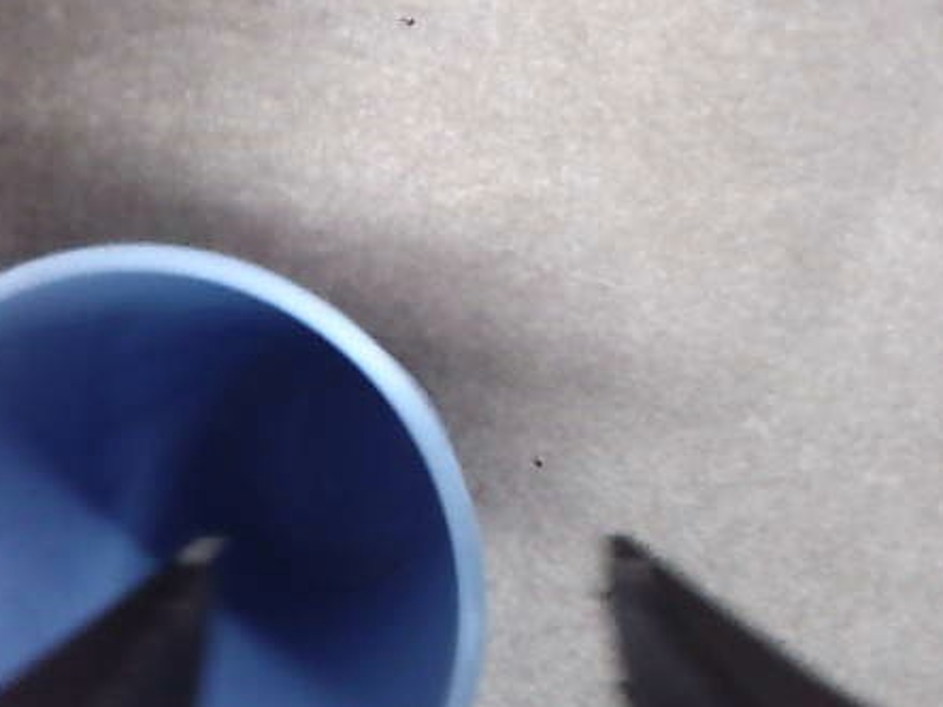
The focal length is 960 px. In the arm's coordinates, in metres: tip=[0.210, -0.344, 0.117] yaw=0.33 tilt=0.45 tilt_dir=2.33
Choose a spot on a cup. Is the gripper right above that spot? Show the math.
Cup: pixel (111, 405)
Going straight down, the gripper lands at: (501, 489)
Error right in the picture ≈ -0.066 m
Error up in the picture ≈ 0.020 m
Picture right, in the arm's axes = (cos(yaw), sin(yaw)) = (cos(0.33), sin(0.33)) = (0.946, 0.324)
Picture up, in the arm's axes = (-sin(yaw), cos(yaw)) = (-0.324, 0.946)
Move = error right × picture right + error up × picture up = -0.066 × (0.946, 0.324) + 0.020 × (-0.324, 0.946) = (-0.069, -0.002) m
Goal = tip + move = (0.210, -0.344) + (-0.069, -0.002) = (0.141, -0.346) m
Length of the move = √((-0.069)² + (-0.002)²) = 0.069 m
Lined up (within 0.02 m)? 0.069 ≥ 0.02, so no
